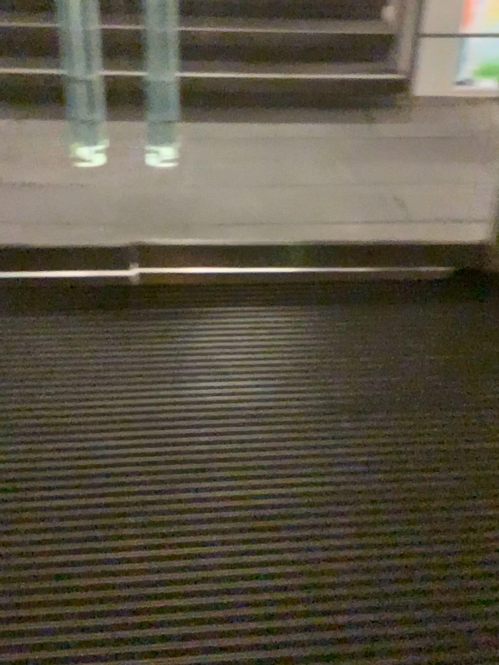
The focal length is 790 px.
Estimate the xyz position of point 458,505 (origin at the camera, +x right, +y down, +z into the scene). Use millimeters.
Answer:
(490, 406, 1855)

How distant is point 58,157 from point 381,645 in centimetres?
265

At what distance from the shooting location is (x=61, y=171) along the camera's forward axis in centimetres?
339

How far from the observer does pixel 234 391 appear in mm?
2181

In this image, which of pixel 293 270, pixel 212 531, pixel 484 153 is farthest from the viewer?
pixel 484 153

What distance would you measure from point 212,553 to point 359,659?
379mm

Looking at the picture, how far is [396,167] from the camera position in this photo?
3525 mm

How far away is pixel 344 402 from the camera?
216 cm

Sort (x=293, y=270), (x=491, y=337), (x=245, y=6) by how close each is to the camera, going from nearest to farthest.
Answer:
(x=491, y=337)
(x=293, y=270)
(x=245, y=6)

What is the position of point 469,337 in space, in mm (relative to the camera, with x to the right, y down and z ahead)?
(684, 13, 2432)

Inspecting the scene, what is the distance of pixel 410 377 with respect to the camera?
2.26 meters

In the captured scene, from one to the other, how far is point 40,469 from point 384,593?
0.85 m

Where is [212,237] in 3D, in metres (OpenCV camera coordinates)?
(-0.13, -0.35, 2.86)

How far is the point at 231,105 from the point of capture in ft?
13.6

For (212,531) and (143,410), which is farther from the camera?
(143,410)

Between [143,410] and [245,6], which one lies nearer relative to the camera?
[143,410]

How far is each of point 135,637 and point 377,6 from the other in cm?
404

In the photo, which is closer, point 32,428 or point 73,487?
point 73,487

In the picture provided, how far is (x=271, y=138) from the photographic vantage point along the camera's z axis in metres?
3.81

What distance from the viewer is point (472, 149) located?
372 centimetres

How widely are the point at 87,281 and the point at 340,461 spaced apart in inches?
42.9

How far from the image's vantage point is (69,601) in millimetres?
1615

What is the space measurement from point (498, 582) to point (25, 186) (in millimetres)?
2417
